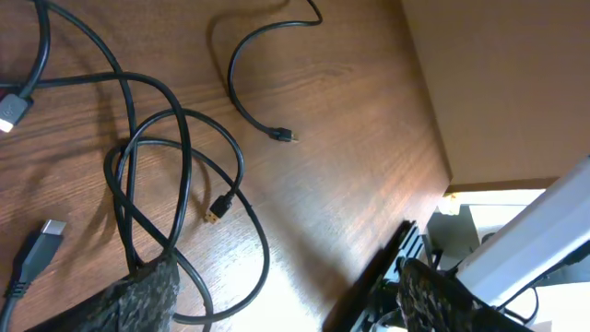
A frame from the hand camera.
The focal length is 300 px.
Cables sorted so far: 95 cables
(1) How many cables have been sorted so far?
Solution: So far, 95 cables have been sorted.
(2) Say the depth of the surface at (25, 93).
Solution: 203 mm.
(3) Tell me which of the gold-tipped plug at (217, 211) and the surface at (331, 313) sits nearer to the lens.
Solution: The gold-tipped plug at (217, 211).
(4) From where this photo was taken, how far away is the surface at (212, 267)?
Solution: 298 mm.
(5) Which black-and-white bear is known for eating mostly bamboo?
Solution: The giant panda is known for eating mostly bamboo.
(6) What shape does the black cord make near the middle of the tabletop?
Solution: Loose, overlapping loops
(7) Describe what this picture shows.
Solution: Several black cables with plugs on their ends lie loosely looped on a brown wooden surface, with dark blurry shapes along the bottom edge.
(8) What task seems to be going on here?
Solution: Sorting or picking up cables
